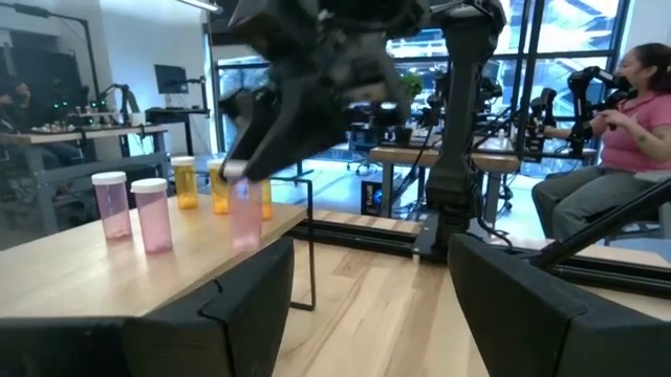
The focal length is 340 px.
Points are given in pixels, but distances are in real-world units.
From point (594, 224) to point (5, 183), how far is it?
3949 millimetres

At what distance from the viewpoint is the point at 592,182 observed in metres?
1.720

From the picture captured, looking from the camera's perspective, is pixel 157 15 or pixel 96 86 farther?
pixel 157 15

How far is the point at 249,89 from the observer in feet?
0.900

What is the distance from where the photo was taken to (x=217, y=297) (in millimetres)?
65

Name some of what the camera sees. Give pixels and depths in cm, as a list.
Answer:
- seated person (629, 125): 159.9 cm

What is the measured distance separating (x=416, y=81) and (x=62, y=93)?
10.625 feet

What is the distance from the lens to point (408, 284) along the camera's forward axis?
52.3 cm

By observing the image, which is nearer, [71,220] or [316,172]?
[71,220]

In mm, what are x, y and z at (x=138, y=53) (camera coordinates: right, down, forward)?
(-2188, -1509, 3679)

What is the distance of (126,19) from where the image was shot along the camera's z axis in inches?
141.24

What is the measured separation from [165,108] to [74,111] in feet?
2.607

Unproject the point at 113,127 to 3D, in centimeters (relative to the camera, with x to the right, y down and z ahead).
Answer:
(-209.8, -60.2, 313.6)

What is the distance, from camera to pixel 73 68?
3.217 meters

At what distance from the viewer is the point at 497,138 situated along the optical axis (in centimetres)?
219.2

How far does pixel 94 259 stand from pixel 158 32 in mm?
4400

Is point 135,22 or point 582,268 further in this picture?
point 135,22

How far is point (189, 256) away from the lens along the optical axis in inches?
11.35
